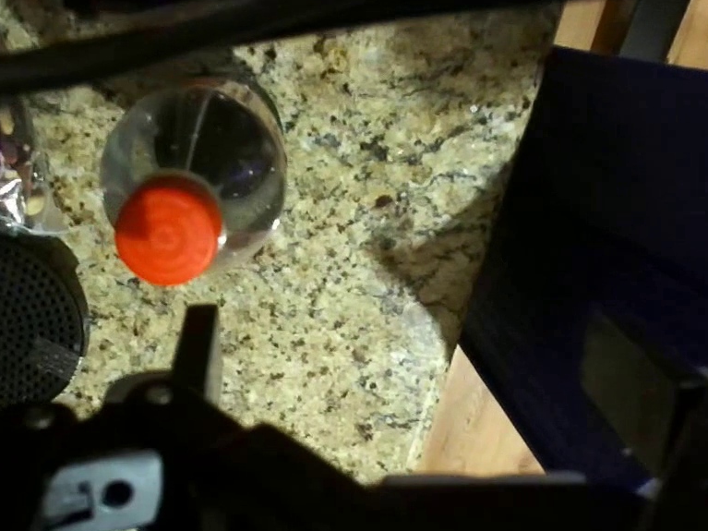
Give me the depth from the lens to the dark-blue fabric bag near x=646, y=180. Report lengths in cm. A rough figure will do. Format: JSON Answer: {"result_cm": 39}
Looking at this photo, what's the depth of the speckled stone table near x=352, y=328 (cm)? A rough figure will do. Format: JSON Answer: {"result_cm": 45}
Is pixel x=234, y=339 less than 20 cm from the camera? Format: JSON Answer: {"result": false}
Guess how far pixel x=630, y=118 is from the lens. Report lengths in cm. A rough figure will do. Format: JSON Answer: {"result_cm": 38}
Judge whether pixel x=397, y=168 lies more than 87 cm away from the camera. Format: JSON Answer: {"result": false}
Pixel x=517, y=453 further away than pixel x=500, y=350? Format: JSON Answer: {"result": true}
